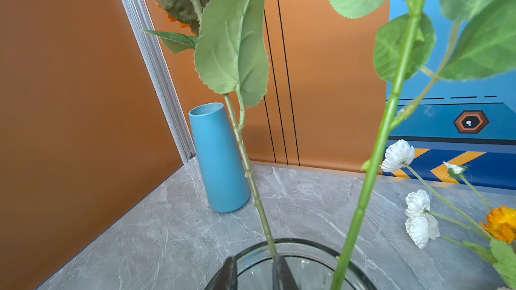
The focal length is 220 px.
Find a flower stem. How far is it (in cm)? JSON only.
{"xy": [373, 175], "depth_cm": 11.3}
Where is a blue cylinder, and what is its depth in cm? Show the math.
Pixel: (214, 139)
Edges: (205, 104), (233, 210)
Span in the image = √((233 - 205)² + (210 - 104)²) = 110 px
Actual span ≈ 22.0 cm
Distance = focal length · actual span / span in the image = 220 · 22.0 / 110 = 44.0 cm
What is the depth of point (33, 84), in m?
0.469
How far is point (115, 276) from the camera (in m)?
0.417
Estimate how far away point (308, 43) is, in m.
0.478
